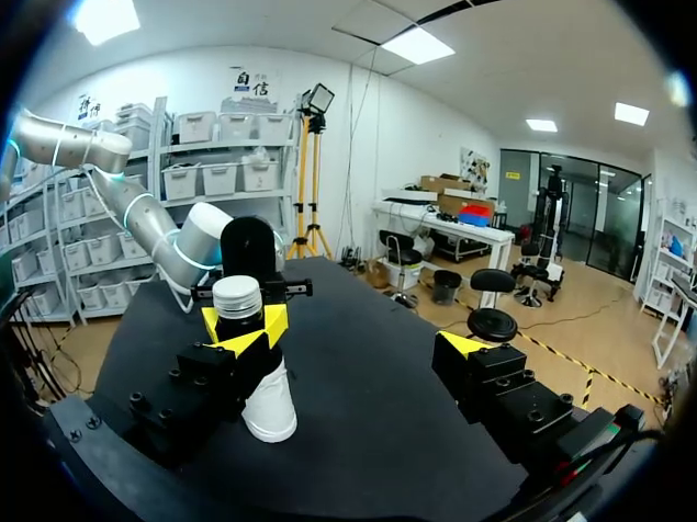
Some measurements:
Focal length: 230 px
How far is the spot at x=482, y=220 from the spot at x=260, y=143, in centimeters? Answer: Approximately 193.4 centimeters.
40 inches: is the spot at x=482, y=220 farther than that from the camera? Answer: Yes.
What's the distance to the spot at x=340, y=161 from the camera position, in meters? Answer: Around 2.431 meters.
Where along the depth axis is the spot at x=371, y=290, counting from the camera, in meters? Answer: 0.598 meters.
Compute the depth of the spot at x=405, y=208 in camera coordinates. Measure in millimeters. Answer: About 2185 millimeters.
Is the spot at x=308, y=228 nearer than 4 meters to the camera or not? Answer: Yes.
